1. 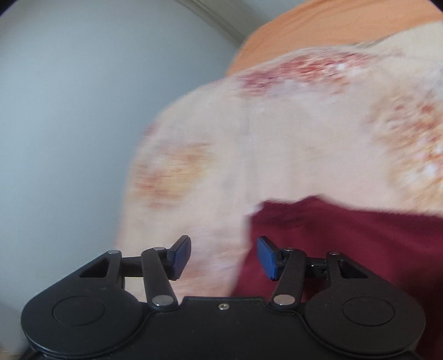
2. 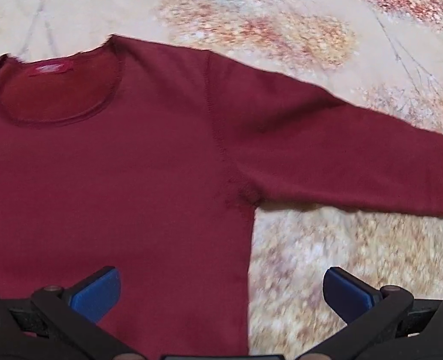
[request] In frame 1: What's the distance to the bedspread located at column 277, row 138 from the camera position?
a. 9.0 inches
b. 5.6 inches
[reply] a
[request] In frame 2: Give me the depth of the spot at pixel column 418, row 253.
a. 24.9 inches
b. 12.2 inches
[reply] b
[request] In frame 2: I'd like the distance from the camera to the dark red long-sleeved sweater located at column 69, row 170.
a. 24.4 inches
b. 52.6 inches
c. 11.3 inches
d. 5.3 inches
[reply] c
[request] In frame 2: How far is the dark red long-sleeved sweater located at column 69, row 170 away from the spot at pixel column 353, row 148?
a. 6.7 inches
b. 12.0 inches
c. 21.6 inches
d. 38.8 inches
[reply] b
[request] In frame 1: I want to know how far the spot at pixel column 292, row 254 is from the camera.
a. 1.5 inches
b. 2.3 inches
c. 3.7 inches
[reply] c
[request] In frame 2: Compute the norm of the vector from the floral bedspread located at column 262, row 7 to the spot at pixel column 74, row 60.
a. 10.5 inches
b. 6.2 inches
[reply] a
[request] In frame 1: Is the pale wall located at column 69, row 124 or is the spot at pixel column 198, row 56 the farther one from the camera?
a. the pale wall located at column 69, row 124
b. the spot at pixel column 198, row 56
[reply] b
